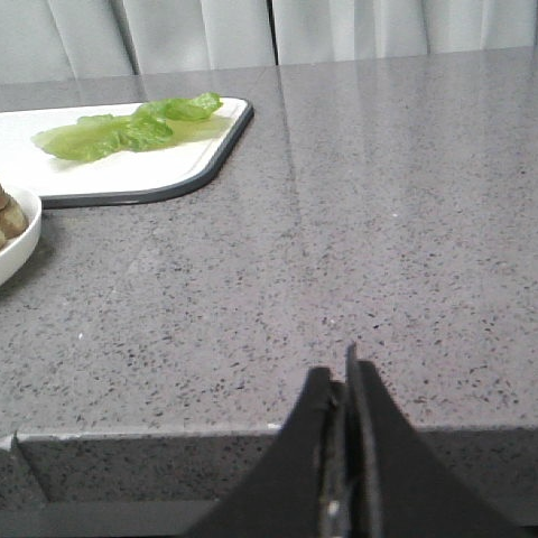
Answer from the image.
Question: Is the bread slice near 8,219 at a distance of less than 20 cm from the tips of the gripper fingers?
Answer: nope

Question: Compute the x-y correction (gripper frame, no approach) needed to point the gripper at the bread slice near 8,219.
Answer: 19.9 cm to the left / 2.5 cm down

